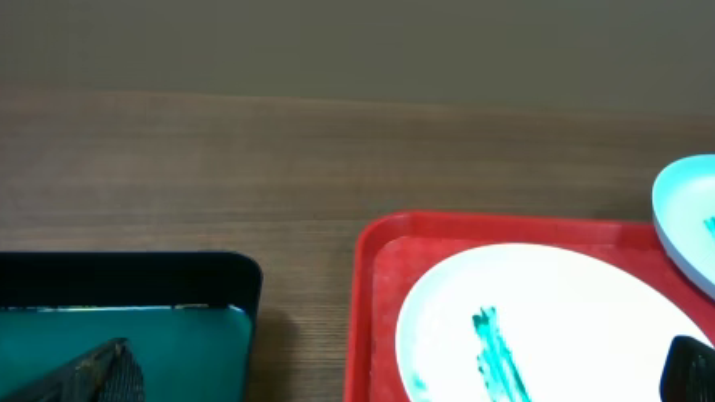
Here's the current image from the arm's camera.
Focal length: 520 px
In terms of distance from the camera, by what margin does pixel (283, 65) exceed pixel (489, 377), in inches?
11.6 inches

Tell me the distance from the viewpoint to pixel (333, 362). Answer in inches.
12.1 inches

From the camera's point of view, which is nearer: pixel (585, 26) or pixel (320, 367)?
pixel (320, 367)

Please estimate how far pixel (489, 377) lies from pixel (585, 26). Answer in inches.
17.3 inches

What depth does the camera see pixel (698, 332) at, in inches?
11.7 inches

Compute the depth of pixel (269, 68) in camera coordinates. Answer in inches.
23.3 inches

